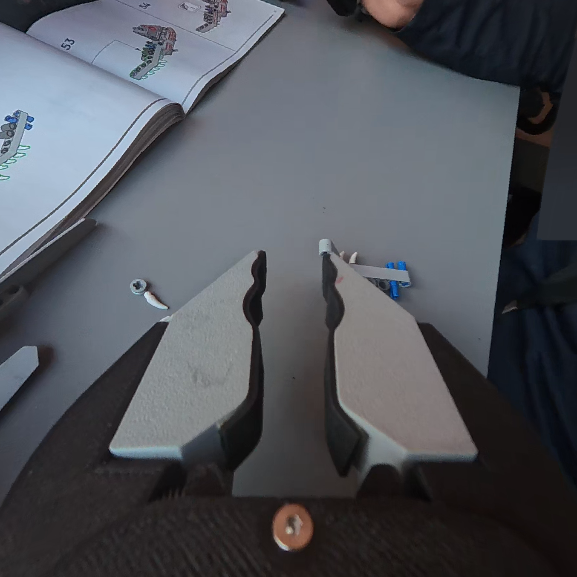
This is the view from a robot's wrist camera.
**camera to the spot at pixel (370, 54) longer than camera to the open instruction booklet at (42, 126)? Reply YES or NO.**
YES

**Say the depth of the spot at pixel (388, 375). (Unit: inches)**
3.1 in

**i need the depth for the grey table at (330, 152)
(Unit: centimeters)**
25.5 cm

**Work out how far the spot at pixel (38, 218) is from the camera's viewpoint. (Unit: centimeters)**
17.4 cm

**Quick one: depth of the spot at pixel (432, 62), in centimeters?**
35.6 cm

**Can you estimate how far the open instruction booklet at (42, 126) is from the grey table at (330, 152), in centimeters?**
18.0 cm

